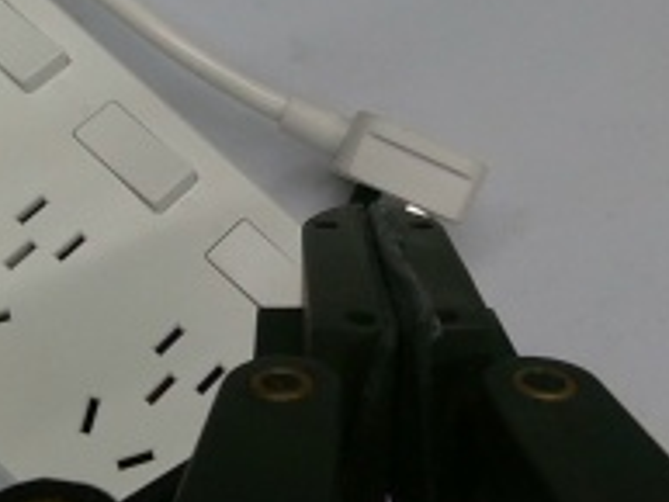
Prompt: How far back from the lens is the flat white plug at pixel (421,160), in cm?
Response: around 18.2 centimetres

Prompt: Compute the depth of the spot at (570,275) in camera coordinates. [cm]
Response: around 21.7 centimetres

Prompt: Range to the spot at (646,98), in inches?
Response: around 9.5 inches

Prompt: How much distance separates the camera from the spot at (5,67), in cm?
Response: around 18.1 centimetres

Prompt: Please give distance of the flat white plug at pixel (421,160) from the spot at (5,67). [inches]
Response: around 4.1 inches

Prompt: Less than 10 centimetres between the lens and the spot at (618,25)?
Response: no

